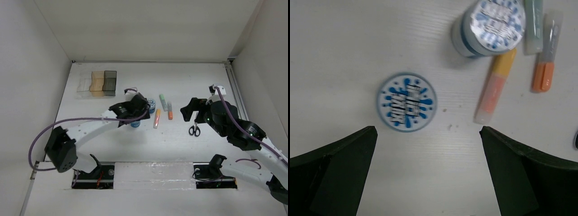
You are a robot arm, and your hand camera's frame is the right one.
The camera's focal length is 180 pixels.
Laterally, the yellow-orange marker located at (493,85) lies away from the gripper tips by 9 cm right.
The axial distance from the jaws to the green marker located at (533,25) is 18 cm.
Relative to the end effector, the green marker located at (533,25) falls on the right.
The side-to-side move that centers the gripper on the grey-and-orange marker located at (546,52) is 18 cm right.
